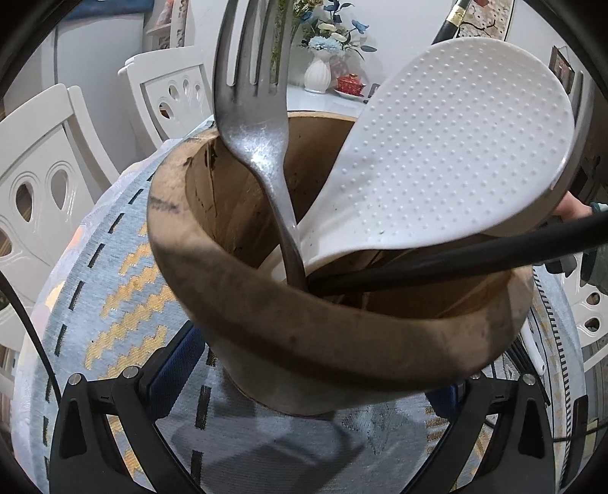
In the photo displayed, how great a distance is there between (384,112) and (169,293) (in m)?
0.169

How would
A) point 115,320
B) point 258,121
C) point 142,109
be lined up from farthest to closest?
1. point 142,109
2. point 115,320
3. point 258,121

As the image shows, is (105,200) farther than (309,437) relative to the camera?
Yes

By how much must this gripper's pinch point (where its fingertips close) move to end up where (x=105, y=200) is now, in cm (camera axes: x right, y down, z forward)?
(-23.1, -9.9, 6.7)

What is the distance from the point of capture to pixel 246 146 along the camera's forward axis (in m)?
0.062

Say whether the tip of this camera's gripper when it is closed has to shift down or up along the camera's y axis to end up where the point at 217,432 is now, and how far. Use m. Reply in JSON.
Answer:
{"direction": "down", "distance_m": 0.066}

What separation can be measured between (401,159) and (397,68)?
39.94 inches

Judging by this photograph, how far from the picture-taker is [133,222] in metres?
0.181

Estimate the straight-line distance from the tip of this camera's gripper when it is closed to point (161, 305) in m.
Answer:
0.100

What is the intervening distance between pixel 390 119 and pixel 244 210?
63mm

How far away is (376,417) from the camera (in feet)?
0.384

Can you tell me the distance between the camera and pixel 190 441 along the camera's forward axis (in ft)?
0.293

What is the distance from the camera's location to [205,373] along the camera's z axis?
0.121 metres

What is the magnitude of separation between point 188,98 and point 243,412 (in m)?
0.643

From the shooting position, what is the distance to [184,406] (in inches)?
4.06

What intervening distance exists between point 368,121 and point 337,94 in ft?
2.938

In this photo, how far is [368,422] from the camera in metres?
0.114

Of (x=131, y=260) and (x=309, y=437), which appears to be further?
(x=131, y=260)

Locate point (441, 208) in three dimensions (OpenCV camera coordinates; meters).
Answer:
(0.036, -0.012, 0.051)

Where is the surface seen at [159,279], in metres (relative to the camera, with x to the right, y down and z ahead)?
(-0.109, 0.019, 0.155)

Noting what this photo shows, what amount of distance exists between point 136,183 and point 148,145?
201 mm

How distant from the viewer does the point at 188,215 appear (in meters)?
0.035

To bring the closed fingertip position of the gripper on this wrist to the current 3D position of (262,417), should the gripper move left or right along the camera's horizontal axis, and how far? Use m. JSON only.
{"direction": "left", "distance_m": 0.022}

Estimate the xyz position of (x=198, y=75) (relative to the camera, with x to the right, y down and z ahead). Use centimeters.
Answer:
(-29.0, -50.6, 46.8)

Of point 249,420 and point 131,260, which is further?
point 131,260

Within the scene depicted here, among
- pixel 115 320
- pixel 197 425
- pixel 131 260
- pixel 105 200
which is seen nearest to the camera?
pixel 197 425

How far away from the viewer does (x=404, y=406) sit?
0.122 metres
